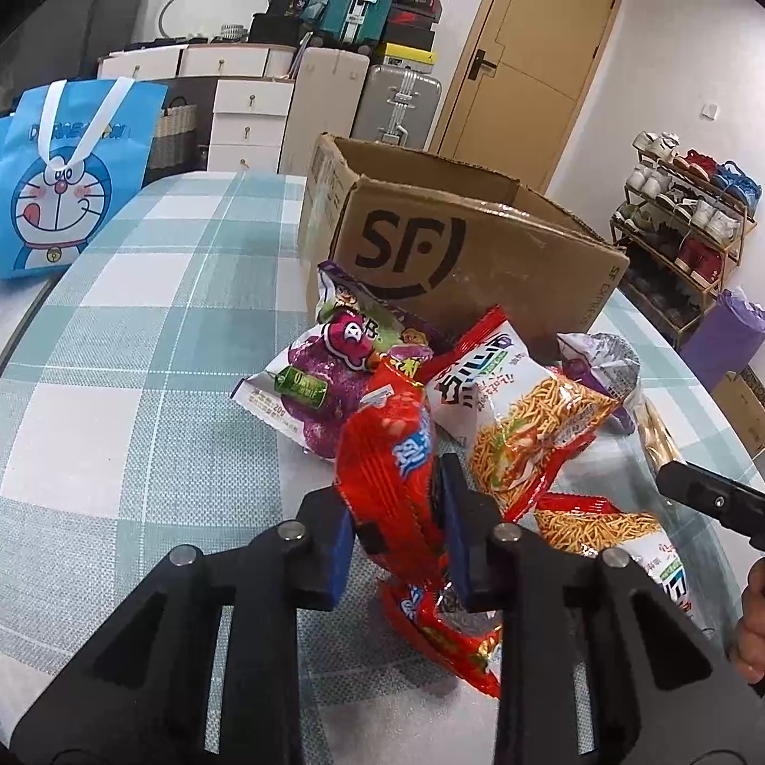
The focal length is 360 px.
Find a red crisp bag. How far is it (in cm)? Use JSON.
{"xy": [386, 445], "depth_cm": 9.6}
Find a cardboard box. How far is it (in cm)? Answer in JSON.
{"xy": [448, 240], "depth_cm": 22.8}
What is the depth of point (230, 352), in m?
0.265
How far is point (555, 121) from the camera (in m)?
2.394
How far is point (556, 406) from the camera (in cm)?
20.1
